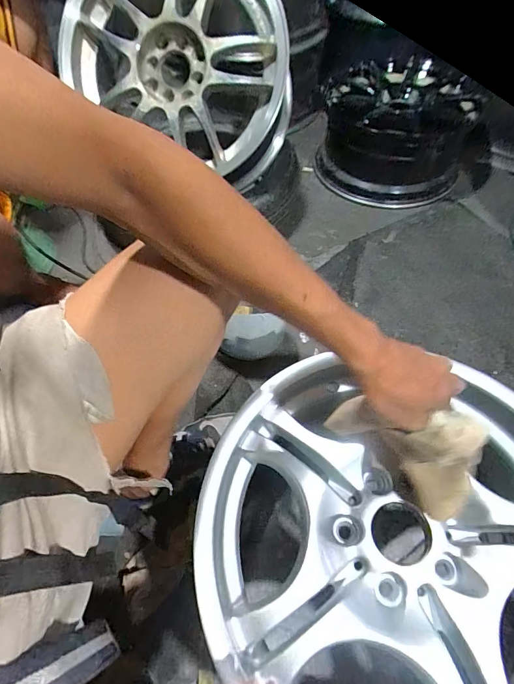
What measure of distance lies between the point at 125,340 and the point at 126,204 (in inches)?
5.53

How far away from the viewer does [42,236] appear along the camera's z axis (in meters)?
0.961

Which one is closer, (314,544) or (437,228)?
(314,544)

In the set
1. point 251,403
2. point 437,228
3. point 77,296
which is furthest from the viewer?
point 437,228

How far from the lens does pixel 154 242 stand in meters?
0.288

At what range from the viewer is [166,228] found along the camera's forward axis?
0.276 metres

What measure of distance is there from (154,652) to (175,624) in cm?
3.9

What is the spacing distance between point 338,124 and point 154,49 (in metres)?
0.535

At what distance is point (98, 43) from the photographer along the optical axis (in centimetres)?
87.9

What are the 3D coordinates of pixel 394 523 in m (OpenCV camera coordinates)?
(0.223, 0.296, 0.603)

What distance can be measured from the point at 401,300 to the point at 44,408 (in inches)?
30.27

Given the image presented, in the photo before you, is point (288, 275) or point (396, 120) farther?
point (396, 120)

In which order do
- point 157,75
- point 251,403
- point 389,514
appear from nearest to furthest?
1. point 251,403
2. point 389,514
3. point 157,75

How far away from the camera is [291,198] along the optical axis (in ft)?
3.386

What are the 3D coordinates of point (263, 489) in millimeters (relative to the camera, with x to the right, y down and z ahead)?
(12, 253, 635)

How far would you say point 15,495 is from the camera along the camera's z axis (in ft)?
0.963

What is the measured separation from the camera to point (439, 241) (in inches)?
37.81

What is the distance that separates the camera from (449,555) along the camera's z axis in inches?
16.49

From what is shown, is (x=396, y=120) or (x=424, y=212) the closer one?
(x=396, y=120)

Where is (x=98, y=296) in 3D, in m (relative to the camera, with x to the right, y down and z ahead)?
(-0.154, -0.044, 0.358)

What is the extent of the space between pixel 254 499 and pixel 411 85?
1133 mm

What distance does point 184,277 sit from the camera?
331mm

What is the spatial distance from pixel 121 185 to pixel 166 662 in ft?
1.972
